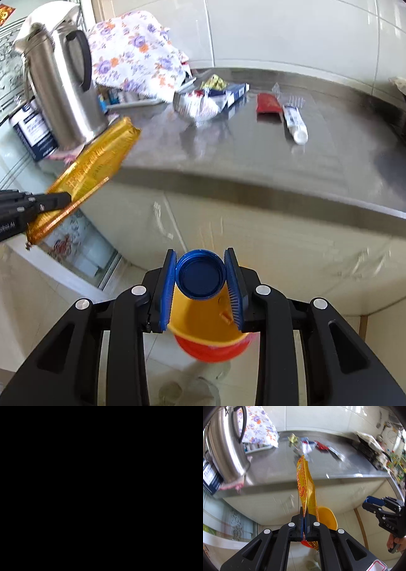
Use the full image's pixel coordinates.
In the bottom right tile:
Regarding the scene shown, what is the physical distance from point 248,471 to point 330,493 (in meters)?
0.381

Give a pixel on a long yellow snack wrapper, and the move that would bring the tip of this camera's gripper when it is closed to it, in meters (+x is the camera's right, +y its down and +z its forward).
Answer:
[305, 482], offset (0.002, -0.046, -0.003)

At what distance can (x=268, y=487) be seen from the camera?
0.232 metres

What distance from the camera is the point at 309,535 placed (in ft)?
0.216

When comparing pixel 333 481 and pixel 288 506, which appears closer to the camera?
pixel 333 481

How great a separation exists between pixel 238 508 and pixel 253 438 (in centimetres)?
42.0

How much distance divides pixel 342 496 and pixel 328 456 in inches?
9.74

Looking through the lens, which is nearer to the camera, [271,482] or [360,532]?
[271,482]

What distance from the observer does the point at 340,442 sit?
55.5 cm

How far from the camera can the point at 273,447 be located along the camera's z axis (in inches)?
14.81

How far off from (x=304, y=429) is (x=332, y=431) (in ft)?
0.873

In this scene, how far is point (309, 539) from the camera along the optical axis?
66 mm

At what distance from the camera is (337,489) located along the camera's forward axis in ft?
1.151

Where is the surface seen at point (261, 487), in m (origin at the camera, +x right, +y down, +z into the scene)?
(-0.135, -0.007, 0.222)

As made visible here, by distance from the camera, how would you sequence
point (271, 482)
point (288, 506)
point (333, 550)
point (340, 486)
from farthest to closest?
point (288, 506)
point (340, 486)
point (271, 482)
point (333, 550)

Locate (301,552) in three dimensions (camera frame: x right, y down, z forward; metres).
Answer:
(-0.031, 0.703, 0.658)

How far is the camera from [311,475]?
0.250 m

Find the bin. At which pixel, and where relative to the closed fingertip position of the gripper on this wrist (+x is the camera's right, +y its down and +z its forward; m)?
(328, 517), offset (0.174, 0.172, 0.386)

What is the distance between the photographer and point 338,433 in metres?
0.553
